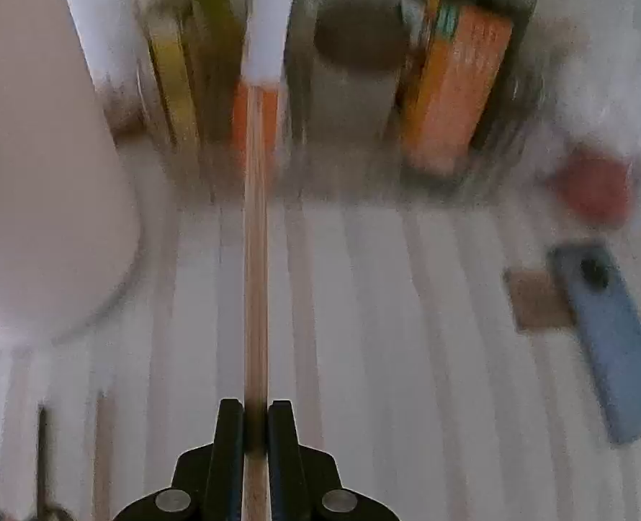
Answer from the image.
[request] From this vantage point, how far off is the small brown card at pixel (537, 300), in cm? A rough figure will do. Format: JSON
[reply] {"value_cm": 30}
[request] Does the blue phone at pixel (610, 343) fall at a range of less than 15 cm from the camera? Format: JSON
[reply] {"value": false}
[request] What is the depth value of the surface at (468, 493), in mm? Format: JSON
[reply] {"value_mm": 225}
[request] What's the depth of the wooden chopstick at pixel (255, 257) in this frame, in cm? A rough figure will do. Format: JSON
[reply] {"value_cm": 13}
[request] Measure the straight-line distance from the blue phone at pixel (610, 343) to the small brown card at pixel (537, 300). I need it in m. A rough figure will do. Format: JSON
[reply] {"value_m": 0.07}
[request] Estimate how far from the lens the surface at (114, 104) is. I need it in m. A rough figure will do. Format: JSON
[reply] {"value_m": 0.31}
